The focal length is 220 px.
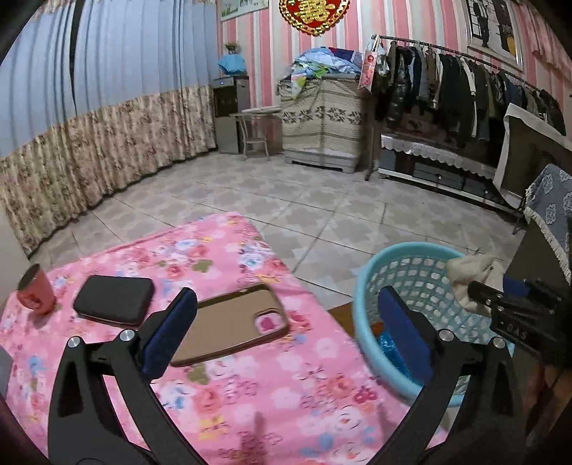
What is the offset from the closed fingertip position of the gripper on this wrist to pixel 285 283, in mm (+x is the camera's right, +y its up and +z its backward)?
(0, -38, -153)

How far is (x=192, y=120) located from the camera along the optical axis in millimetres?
2375

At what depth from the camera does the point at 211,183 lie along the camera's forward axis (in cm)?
186.0

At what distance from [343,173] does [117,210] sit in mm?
2084

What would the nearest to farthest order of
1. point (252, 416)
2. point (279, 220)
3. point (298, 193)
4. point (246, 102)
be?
point (252, 416), point (279, 220), point (298, 193), point (246, 102)

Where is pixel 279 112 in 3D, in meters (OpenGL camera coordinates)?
(-0.073, 1.226, -2.137)

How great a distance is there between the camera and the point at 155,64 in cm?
163.4

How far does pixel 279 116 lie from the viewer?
2290 millimetres

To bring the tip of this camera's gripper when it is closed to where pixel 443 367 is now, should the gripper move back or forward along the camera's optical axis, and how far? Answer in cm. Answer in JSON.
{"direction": "back", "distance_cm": 8.6}

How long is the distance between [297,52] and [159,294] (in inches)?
104.62

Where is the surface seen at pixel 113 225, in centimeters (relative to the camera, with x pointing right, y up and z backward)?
(-134.1, 1.9, -133.8)

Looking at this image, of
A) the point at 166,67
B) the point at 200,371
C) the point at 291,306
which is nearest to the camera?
the point at 200,371

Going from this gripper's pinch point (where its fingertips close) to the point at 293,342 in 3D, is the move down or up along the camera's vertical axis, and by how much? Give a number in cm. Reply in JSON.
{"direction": "down", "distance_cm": 8.8}

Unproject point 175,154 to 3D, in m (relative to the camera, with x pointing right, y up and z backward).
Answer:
(-1.361, 0.897, -2.381)

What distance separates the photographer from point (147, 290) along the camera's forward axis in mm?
252

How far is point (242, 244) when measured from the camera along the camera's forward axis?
353mm

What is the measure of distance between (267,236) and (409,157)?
4.721ft

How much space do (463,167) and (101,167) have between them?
3.40 meters

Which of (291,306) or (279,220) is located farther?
(279,220)

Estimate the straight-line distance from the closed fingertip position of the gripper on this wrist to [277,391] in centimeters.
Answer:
12.3

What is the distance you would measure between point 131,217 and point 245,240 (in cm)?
155.7

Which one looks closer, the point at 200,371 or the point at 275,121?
the point at 200,371

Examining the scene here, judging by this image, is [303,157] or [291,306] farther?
[303,157]

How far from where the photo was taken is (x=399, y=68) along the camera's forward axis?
4.019 ft

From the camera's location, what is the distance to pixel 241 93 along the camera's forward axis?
2.32 metres

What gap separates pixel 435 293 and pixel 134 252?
545 millimetres

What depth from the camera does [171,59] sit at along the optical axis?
1.76 m
